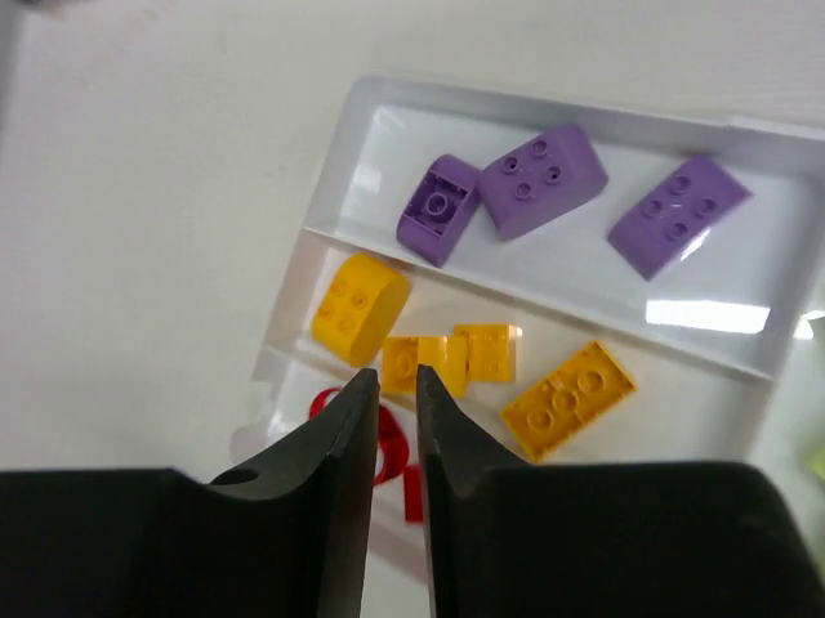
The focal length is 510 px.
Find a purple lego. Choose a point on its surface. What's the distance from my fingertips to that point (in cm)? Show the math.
Where the fingertips would meet: pixel (397, 378), depth ≈ 14.9 cm
Purple lego: pixel (551, 174), depth ≈ 25.4 cm
Forward = object depth - fingertip depth = 25.4 - 14.9 = 10.5 cm
Right of the fingertips ≈ 7.3 cm
Down from the fingertips ≈ -8.8 cm
Straight-line distance = √(forward² + right² + down²) = √(10.5² + 7.3² + (-8.8)²) = 15.5 cm
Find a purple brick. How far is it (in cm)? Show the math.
Location: (445, 200)
Edge pixels: (415, 252), (467, 164)
Span in the image = √((467 - 415)² + (252 - 164)²) = 102 px
Physical span ≈ 5.9 cm
Depth = focal length × physical span / span in the image = 510 × 5.9 / 102 = 29.5 cm
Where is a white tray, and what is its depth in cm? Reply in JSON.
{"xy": [703, 334], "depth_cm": 25.5}
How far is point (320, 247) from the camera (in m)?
0.337
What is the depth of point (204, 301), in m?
0.391
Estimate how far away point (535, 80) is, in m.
0.305
